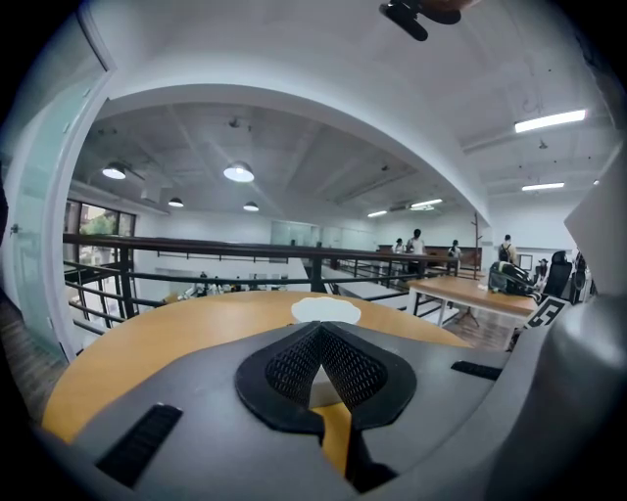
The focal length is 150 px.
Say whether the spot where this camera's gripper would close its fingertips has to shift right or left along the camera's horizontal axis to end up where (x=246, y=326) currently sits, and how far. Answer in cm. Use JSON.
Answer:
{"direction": "left", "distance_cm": 22.2}

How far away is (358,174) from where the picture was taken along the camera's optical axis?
425.2 cm

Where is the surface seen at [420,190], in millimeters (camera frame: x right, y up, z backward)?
(3493, 2035, -4291)

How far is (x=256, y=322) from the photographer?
1.376ft

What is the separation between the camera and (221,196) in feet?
15.286

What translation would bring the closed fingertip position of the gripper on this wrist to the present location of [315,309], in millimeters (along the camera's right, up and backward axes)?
(-12, -48, -130)

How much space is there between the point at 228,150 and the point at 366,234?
5955 millimetres

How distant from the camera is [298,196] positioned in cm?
581.9

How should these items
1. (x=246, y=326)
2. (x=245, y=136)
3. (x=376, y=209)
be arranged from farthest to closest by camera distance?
1. (x=376, y=209)
2. (x=245, y=136)
3. (x=246, y=326)

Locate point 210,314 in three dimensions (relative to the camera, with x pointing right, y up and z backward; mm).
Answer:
(-365, -220, -415)

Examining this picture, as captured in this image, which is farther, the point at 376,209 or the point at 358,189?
the point at 376,209

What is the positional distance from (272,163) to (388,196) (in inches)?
169.01

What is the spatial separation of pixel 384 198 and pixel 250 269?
20.069 feet

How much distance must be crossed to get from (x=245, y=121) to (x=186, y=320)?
139.88 inches

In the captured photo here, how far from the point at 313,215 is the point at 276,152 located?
3.104 meters

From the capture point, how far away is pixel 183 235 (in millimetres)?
4379

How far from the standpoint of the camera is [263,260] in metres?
5.927

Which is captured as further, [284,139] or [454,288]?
[284,139]

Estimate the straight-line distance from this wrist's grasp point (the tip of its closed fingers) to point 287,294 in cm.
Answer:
65.9

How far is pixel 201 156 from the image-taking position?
309.5 cm

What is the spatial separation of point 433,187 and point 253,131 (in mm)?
5321

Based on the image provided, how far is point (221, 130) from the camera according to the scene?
2.362 metres

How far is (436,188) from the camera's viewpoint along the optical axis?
12.762 ft

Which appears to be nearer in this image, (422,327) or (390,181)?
(422,327)

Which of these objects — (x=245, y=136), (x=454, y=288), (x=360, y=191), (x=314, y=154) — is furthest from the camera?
(x=360, y=191)

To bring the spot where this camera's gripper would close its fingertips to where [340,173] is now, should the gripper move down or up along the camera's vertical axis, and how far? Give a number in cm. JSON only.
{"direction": "up", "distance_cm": 244.3}

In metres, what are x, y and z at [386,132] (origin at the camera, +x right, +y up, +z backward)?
(0.653, 1.126, -1.132)
